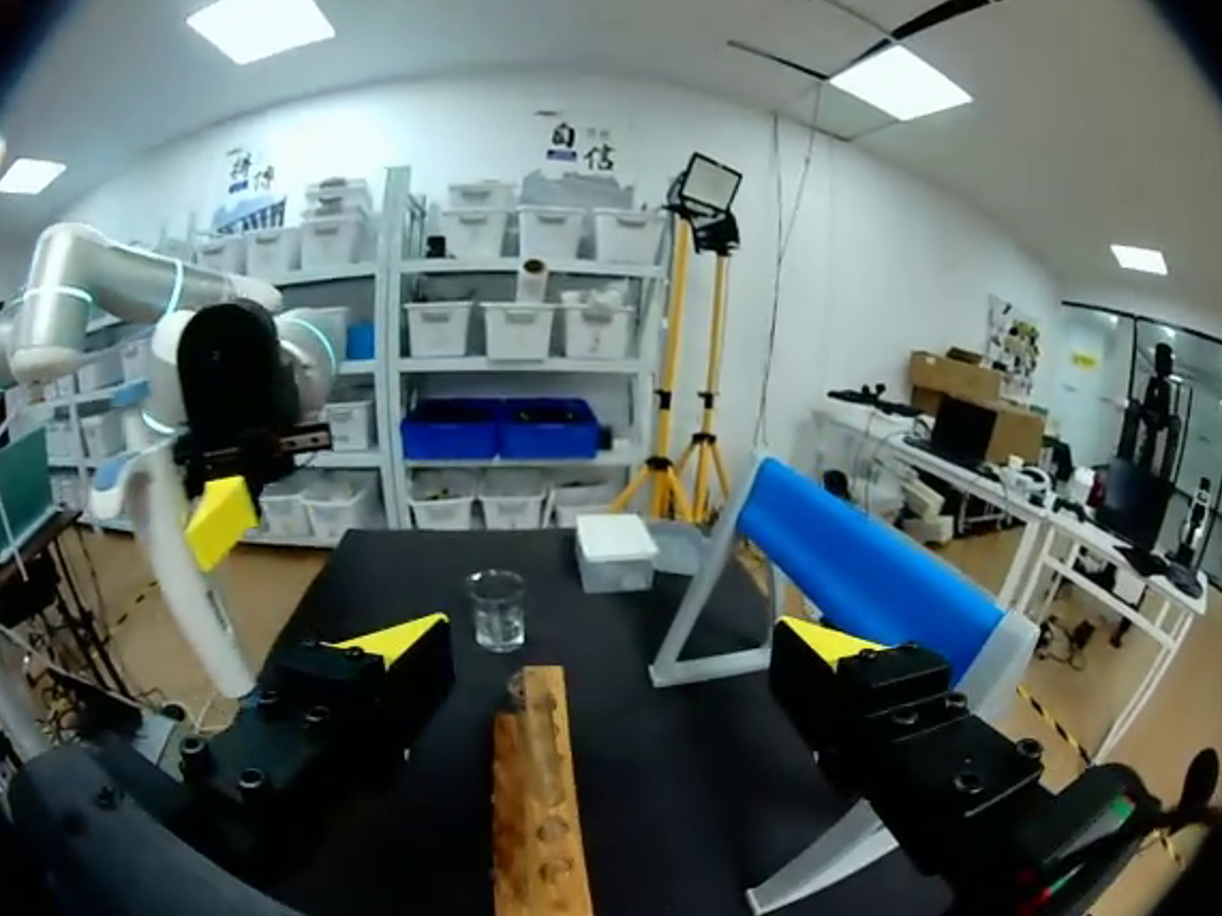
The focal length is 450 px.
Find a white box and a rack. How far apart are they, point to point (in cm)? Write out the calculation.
White box: pixel (617, 553), depth ~ 62.3 cm
Rack: pixel (544, 822), depth ~ 22.0 cm
Difference in the image plane ~ 11.7 cm
Depth difference = 62.3 - 22.0 = 40.3 cm
Total distance = sqrt(difference in the image plane**2 + depth difference**2) = sqrt(11.7**2 + 40.3**2) = 42.0 cm
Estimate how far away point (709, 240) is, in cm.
193.0
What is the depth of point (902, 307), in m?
2.638
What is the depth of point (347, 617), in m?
0.507
